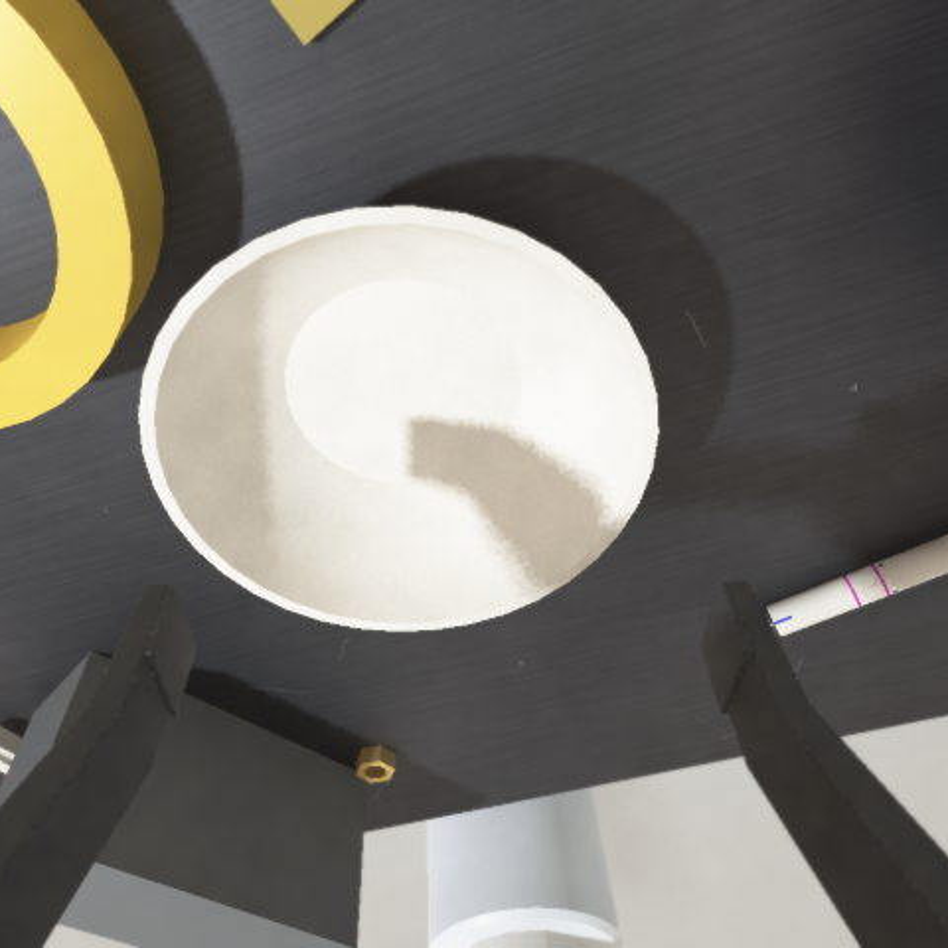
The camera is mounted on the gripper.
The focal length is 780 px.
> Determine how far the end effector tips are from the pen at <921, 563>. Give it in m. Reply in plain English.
The fingertips are 0.159 metres from the pen at <921, 563>.
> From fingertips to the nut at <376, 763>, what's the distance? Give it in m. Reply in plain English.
The gap is 0.159 metres.
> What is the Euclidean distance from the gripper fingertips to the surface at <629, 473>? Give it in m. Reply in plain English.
0.056 metres away.
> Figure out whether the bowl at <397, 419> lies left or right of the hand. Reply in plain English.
left
